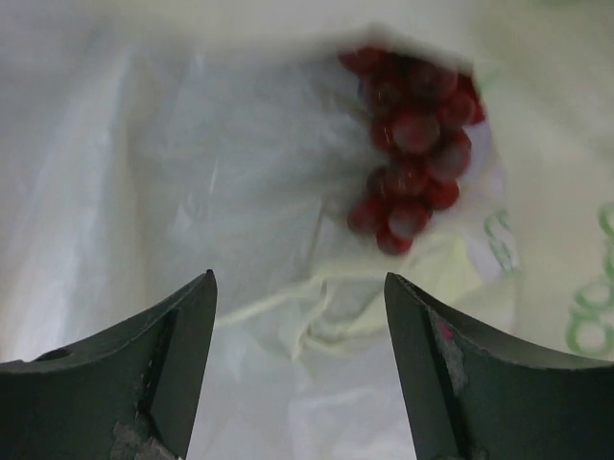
point (27, 103) z distance from camera ... 15 centimeters
sensor-to-point (72, 214) distance ... 18 centimeters
point (76, 186) depth estimate ... 17 centimeters
depth of point (345, 251) ... 23 centimeters
point (366, 321) distance to camera ... 25 centimeters
distance camera to point (191, 179) ... 19 centimeters
point (345, 251)–point (366, 321) distance ... 6 centimeters
point (213, 391) depth from viewpoint ... 25 centimeters
